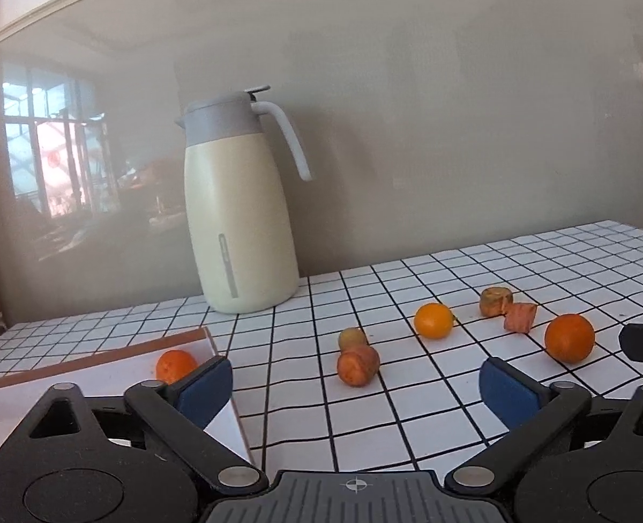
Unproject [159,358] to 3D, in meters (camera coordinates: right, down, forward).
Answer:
(-0.143, 0.084, 0.327)

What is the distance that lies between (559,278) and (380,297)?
224 millimetres

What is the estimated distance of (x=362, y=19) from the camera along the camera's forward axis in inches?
21.16

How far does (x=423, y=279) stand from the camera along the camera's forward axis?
509mm

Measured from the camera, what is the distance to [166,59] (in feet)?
1.76

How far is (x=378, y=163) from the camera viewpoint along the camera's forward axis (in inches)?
23.42

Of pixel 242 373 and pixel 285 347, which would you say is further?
pixel 285 347

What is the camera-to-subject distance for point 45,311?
62.1 centimetres

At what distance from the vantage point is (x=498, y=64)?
56.2 centimetres

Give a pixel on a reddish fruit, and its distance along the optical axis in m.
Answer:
(357, 365), 0.299 m

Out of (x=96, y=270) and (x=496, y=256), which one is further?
(x=96, y=270)

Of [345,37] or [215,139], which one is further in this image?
[345,37]

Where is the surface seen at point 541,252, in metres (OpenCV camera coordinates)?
(0.318, -0.013, 0.522)

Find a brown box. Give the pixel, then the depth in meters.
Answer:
[89, 366], 0.318 meters

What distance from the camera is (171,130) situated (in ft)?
1.85

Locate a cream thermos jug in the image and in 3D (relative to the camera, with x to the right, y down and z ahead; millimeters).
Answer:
(240,210), at (-96, -59, 464)

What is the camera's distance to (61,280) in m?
0.61

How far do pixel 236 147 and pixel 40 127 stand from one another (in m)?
0.41

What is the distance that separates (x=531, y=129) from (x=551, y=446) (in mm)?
664

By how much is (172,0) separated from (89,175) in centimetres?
31.0
